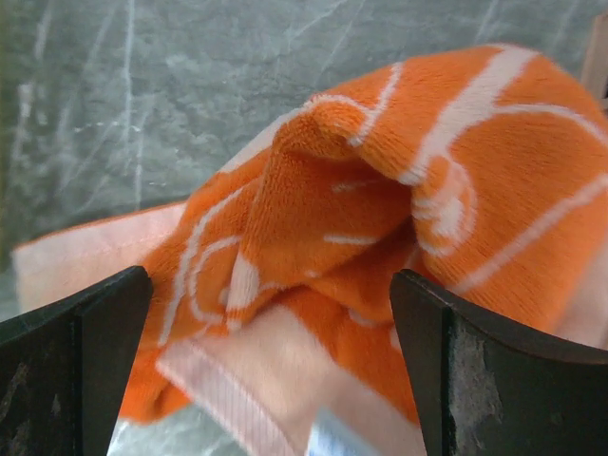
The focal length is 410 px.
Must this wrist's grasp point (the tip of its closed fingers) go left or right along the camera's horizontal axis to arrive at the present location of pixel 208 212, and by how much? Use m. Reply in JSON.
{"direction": "left", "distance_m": 0.025}

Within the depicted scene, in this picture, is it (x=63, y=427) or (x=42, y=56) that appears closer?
(x=63, y=427)

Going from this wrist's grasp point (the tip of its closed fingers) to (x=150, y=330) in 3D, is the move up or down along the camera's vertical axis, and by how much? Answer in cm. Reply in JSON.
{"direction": "down", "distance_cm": 2.2}

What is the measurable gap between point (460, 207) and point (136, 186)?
0.175 m

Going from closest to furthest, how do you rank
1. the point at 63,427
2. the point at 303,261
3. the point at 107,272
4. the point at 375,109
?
the point at 63,427 → the point at 375,109 → the point at 303,261 → the point at 107,272

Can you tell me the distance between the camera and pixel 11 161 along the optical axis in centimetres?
22.3

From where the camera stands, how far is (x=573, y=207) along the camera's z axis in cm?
14.0

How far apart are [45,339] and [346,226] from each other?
0.110 meters

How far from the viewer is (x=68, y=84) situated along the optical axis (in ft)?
0.746

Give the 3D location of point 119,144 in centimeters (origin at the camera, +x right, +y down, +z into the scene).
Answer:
(-10.6, -4.7, 23.0)

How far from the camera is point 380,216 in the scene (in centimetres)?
16.4

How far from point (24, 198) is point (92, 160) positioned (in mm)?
44

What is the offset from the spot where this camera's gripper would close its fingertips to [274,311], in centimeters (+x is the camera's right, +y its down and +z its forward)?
(-0.1, 1.9, 3.6)

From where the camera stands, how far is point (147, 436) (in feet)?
0.747

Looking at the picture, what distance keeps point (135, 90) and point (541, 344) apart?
231mm

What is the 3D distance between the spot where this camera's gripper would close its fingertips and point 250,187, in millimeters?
36

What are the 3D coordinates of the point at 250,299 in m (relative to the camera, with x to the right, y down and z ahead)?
(-0.022, 0.029, 0.168)

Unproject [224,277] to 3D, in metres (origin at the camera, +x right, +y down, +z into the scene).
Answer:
(-0.031, 0.020, 0.161)

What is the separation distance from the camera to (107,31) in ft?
0.755

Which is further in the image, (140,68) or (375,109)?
(140,68)

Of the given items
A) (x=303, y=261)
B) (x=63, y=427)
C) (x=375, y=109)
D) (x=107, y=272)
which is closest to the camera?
(x=63, y=427)

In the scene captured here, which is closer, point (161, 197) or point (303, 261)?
point (303, 261)

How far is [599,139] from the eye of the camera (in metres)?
0.143

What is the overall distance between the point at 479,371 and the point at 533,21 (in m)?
0.254

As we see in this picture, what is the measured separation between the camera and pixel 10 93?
0.224 meters

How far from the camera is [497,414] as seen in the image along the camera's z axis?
7.7cm

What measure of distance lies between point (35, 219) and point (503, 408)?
9.53 inches
